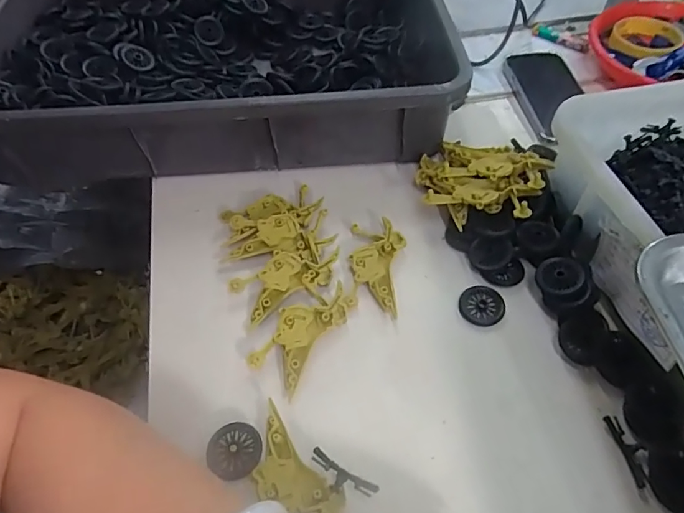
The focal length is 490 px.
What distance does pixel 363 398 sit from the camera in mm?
372

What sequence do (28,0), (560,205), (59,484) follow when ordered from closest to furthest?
(59,484)
(560,205)
(28,0)

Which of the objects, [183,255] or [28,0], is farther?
[28,0]

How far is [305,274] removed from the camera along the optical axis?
0.426 meters

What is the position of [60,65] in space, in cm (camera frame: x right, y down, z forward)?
(-30.8, -21.0, 53.7)

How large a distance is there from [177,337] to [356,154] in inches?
9.88

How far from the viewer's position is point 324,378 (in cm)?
37.9

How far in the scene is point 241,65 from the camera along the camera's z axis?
0.622 meters

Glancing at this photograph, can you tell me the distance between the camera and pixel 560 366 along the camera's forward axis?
1.266 feet

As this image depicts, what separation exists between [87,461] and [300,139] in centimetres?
32.4

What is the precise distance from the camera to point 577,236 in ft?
1.422

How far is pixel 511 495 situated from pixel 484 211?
232 millimetres

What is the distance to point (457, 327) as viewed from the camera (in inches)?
16.21

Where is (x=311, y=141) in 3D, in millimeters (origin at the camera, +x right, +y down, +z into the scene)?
(-30, -113, 481)

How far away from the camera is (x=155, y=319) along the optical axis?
16.64 inches

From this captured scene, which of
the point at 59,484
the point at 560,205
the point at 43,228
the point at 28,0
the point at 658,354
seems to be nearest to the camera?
the point at 59,484

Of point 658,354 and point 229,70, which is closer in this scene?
point 658,354

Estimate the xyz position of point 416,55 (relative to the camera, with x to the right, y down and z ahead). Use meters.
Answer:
(0.086, -0.233, 0.568)

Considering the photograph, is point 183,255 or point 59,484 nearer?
point 59,484

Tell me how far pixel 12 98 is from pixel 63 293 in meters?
0.422

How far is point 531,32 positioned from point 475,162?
339 millimetres

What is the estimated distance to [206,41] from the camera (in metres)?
0.613

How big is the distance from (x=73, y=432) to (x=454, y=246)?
1.086 ft
